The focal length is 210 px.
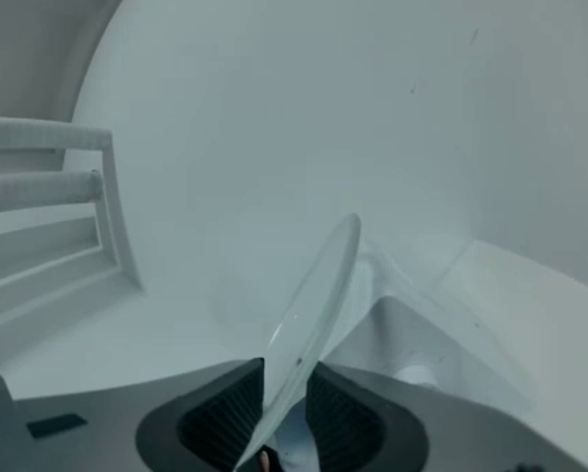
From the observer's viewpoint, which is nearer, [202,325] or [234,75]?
[234,75]

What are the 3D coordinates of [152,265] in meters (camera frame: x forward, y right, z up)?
(0.703, -0.541, -0.102)

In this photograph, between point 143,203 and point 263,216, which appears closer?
point 263,216

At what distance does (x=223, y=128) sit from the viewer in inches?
20.82

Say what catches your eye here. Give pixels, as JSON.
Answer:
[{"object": "plate", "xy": [313, 304]}]

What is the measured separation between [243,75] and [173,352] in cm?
89.1

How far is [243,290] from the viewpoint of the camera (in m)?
0.593

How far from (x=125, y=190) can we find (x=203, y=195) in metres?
0.411

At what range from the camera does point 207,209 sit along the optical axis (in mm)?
582

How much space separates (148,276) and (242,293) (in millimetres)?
448

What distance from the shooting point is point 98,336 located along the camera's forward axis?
1.589ft

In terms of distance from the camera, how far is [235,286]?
1.966ft

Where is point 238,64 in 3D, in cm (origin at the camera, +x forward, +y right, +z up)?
(48.6, -14.6, 46.9)

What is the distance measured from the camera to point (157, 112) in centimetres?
58.4

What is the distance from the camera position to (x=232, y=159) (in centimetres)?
53.5

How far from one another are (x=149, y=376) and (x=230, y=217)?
21.91 inches

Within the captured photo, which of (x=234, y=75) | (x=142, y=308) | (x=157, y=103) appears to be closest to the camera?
(x=234, y=75)

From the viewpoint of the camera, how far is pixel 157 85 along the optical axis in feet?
1.870
